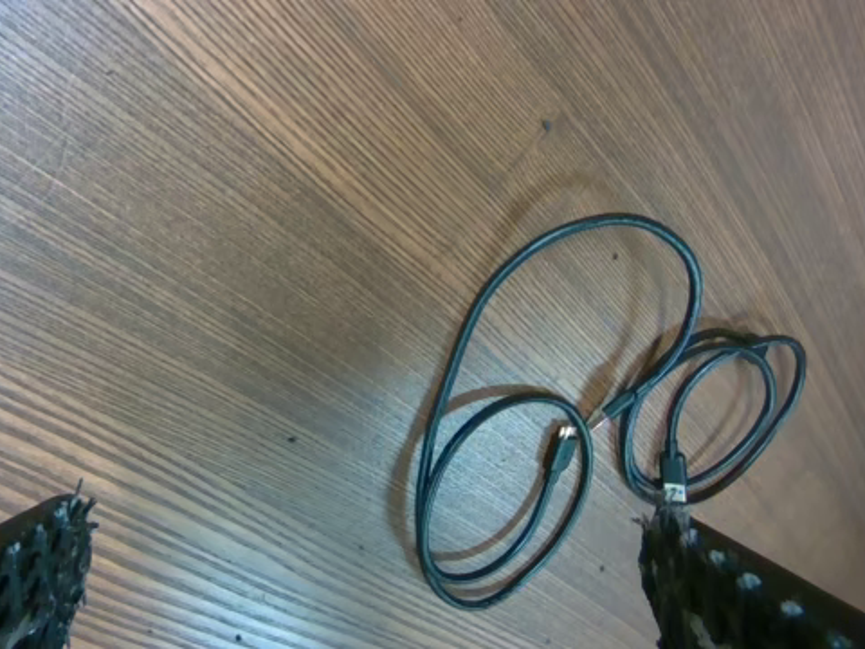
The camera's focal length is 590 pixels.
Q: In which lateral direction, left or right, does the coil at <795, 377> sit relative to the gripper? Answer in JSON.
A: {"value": "right"}
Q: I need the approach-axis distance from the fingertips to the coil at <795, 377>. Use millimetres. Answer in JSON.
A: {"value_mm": 278}
